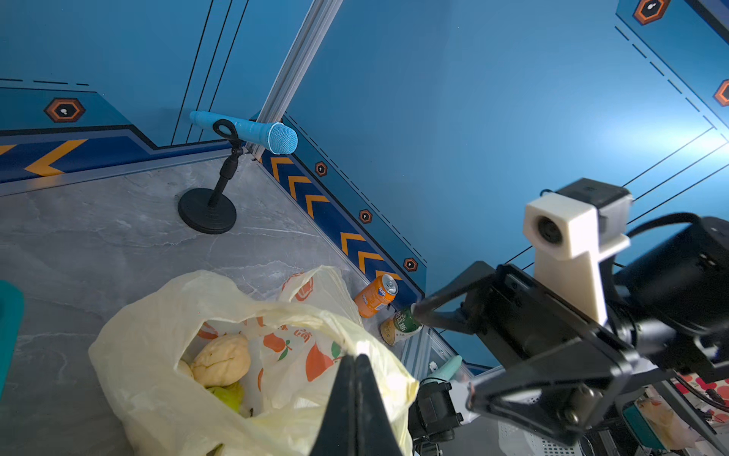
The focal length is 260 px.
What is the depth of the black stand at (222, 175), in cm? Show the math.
Real size ≈ 20.4 cm
Edge pixels: (198, 231), (239, 139)
Size in pixels = √((239 - 198)² + (231 - 139)²) = 101 px
Depth = focal length · real size / size in pixels = 260 · 20.4 / 101 = 52.5 cm
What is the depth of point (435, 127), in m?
0.66
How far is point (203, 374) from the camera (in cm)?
36.4
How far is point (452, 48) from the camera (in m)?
0.60
